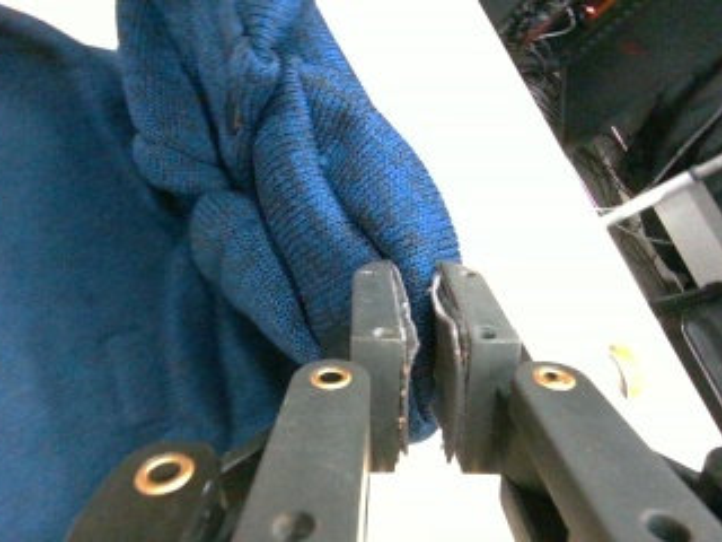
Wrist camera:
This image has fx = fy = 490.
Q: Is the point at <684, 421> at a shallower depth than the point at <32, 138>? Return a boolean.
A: False
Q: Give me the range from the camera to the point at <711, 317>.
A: It's roughly 99.0 cm from the lens.
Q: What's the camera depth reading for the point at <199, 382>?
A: I'd say 17.7 cm.
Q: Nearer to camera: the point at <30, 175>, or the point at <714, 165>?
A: The point at <30, 175>.
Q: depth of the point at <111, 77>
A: Roughly 20.6 cm from the viewpoint.
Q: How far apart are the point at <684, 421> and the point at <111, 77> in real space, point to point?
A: Somewhere around 44.4 cm.
